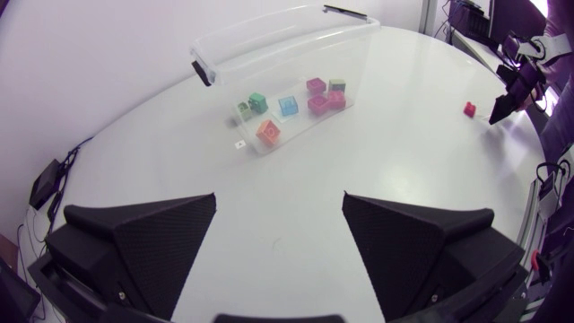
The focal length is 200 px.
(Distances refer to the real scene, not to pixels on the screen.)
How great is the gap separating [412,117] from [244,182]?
1.161 feet

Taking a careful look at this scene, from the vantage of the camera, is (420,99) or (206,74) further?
(420,99)

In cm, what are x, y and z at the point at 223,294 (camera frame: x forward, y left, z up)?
(20.6, 7.1, -19.2)

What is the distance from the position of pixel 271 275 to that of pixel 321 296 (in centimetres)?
6.9

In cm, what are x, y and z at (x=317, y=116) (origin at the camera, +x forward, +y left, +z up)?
(35.6, -7.0, 5.4)

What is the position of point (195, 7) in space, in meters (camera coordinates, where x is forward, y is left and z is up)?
(0.454, 0.240, 0.402)

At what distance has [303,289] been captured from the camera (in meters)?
0.20

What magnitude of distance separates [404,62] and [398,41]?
0.617 feet

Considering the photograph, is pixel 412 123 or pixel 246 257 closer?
pixel 246 257

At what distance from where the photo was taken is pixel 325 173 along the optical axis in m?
0.30

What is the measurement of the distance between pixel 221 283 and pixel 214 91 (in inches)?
17.42

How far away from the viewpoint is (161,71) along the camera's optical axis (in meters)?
0.53

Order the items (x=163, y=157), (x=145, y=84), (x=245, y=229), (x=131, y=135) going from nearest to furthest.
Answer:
(x=245, y=229)
(x=163, y=157)
(x=131, y=135)
(x=145, y=84)

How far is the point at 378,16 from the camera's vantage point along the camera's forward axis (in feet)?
2.60

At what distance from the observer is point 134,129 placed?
461mm

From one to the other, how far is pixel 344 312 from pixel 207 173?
300mm

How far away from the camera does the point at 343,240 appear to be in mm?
236

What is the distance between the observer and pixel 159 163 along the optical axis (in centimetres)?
36.7

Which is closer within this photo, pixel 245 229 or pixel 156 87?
pixel 245 229

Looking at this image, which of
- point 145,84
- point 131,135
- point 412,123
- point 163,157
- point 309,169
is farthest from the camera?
point 145,84

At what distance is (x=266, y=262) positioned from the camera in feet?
0.76

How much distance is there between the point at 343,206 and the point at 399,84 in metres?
0.46

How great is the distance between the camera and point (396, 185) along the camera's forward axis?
0.889ft
